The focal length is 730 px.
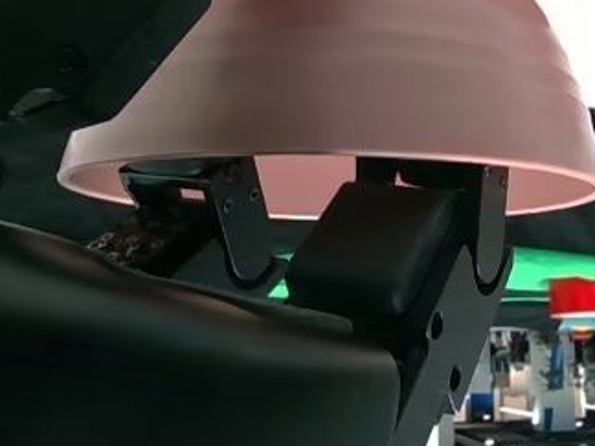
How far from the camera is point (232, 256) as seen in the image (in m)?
0.128

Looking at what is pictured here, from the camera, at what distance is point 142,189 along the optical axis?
0.424ft

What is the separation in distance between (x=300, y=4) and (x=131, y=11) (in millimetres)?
36

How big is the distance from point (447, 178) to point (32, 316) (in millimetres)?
77

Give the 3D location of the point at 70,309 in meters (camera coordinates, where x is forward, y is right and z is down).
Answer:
(0.065, -0.019, 0.007)

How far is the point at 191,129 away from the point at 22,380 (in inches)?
2.31

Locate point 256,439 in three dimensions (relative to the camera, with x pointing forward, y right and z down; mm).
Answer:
(76, -4, 22)

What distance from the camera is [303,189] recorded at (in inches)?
8.74

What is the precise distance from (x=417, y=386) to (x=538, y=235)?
0.661 metres

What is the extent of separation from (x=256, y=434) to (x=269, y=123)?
5.0 cm

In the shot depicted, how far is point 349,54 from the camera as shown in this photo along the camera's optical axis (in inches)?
4.40

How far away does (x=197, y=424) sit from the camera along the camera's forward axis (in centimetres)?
7.1

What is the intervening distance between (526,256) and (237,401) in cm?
70.2

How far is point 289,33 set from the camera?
0.114 meters

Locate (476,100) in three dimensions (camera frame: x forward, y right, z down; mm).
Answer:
(114, 29, -20)

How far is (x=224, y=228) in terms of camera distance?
0.127 metres

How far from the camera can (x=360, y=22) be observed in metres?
0.114

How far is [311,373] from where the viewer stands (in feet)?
0.259
